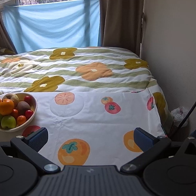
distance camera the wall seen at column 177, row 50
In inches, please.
33.6 in
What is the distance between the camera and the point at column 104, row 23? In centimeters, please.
143.4 cm
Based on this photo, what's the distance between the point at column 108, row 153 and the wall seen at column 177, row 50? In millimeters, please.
929 mm
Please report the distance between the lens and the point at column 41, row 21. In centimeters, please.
138.9 cm
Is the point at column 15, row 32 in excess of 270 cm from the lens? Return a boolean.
False
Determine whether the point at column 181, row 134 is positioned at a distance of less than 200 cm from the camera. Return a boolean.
True
